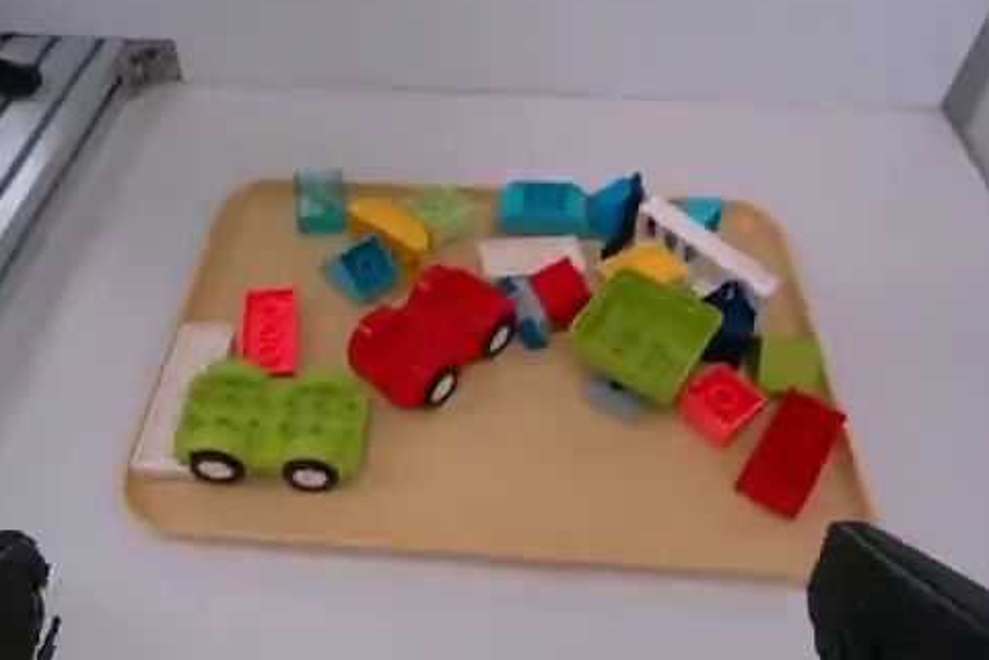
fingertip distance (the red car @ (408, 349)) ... 35.3 centimetres.
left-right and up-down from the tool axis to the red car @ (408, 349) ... 1.2 centimetres to the left, 15.9 centimetres down.
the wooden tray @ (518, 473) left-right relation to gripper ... Right.
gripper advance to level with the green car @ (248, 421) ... 27.3 centimetres.
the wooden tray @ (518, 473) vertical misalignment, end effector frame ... 20.7 centimetres down.
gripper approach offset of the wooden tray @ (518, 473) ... 26.8 centimetres.
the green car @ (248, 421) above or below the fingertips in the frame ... Above.
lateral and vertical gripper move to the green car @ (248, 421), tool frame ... 9.4 centimetres to the left, 17.8 centimetres down.
